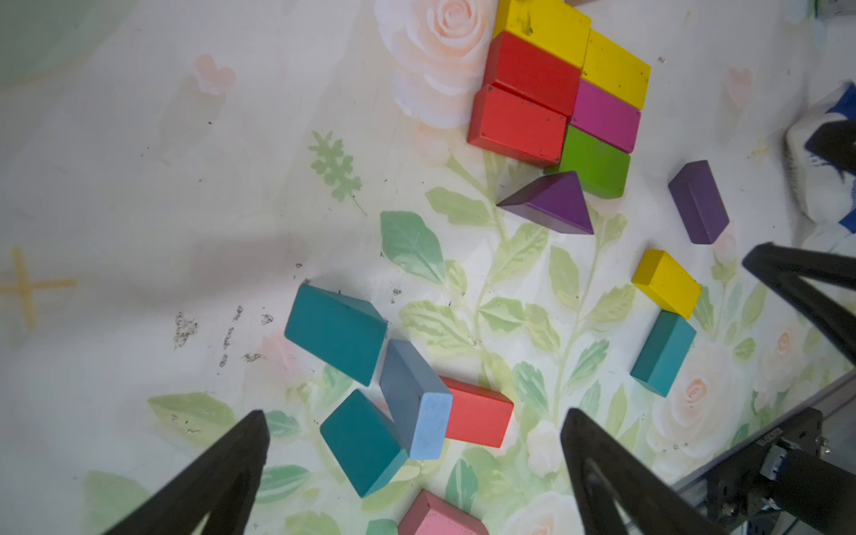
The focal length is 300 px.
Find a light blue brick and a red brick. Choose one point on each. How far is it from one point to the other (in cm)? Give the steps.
Light blue brick: pixel (417, 394), depth: about 13.4 cm
Red brick: pixel (530, 73), depth: about 18.3 cm
Difference in the image plane: about 17.7 cm
Depth difference = 18.3 - 13.4 = 4.9 cm
Straight-line distance = sqrt(difference in the image plane^2 + depth difference^2) = sqrt(17.7^2 + 4.9^2) = 18.4 cm
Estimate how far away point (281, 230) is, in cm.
15.7
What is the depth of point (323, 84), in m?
0.158
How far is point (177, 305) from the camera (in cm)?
14.5
